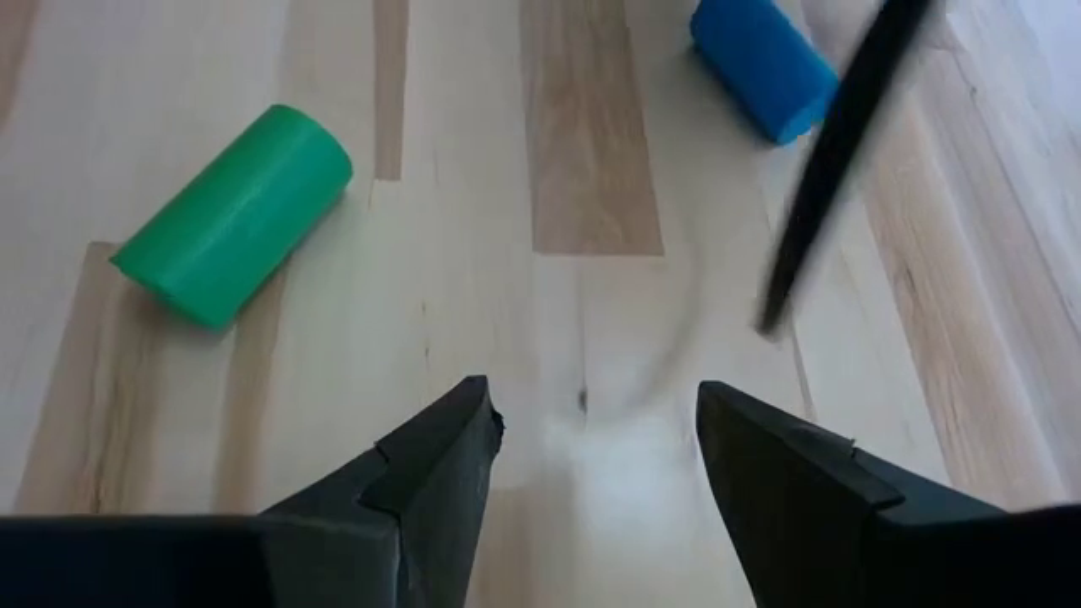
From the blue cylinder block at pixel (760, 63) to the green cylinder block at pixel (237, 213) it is 18 centimetres.
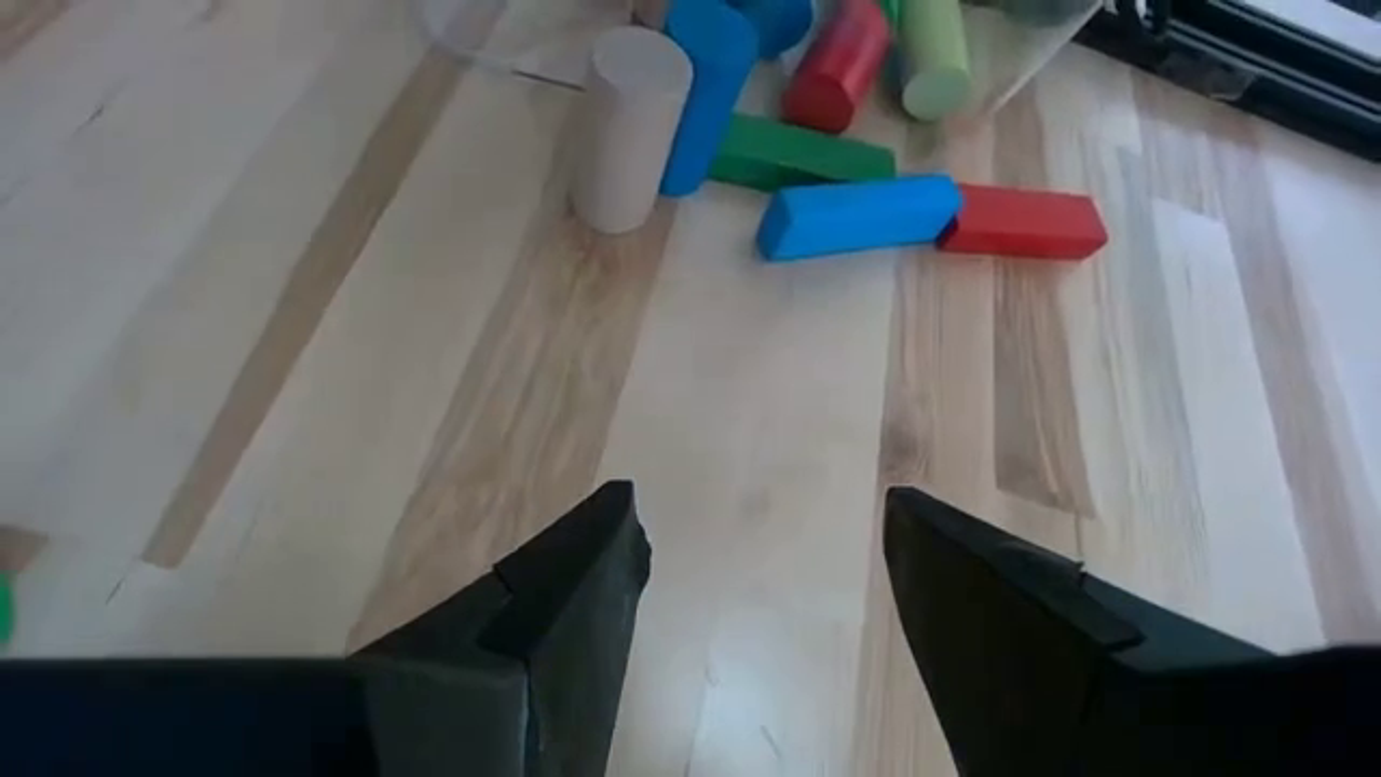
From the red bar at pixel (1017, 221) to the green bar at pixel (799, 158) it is 9 centimetres.
